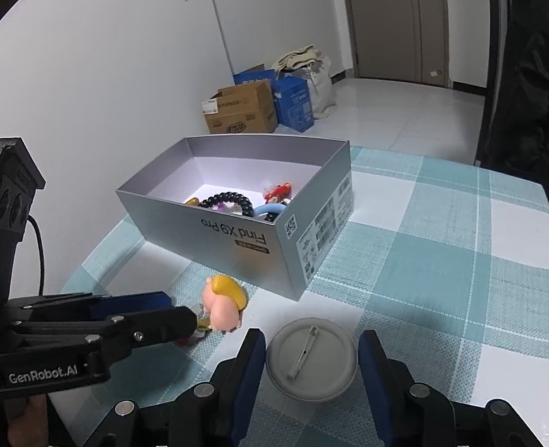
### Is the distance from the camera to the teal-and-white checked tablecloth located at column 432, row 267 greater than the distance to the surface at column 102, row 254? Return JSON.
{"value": false}

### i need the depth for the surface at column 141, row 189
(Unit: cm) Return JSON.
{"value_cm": 24.5}

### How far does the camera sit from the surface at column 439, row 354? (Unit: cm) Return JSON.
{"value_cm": 11.3}

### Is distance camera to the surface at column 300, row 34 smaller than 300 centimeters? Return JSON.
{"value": true}

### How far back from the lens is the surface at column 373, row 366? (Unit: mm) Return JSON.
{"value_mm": 80}

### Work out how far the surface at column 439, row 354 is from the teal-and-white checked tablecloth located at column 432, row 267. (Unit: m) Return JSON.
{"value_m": 0.061}

